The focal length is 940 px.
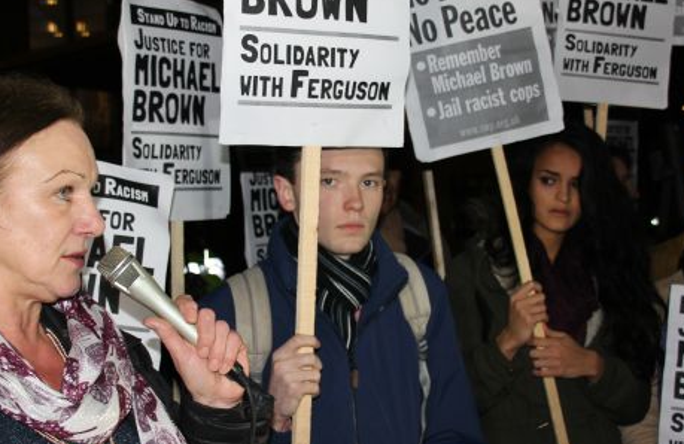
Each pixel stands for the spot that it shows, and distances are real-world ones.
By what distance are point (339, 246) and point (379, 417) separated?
1.72ft

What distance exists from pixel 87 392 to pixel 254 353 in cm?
96

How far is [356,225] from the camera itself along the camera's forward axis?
286cm

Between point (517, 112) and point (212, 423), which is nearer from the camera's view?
point (212, 423)

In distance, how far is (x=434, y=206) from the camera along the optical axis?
5047 millimetres

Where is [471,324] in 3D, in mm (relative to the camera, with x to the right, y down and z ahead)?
(485, 384, 3558)

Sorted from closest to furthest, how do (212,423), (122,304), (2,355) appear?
(2,355), (212,423), (122,304)

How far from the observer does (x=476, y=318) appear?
11.7 feet

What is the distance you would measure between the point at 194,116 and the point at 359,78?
1698 mm

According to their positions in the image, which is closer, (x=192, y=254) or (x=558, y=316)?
(x=558, y=316)

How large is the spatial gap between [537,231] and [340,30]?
1501mm

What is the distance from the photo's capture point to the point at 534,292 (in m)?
3.46

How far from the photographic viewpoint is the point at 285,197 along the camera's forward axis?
301cm

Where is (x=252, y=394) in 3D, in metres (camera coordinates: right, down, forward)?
(-0.19, 0.37, 2.03)

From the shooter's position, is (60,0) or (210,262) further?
(60,0)

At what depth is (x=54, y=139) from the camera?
5.96ft

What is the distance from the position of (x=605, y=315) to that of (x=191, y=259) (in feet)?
15.5

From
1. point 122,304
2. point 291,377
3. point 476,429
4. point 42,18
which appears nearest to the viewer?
point 291,377

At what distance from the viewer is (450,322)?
2.97 metres

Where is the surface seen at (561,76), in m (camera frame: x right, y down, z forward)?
(1.01, -0.67, 4.46)

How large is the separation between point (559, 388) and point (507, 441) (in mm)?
328

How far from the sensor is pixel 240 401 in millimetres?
2059

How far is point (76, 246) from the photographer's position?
1.85m
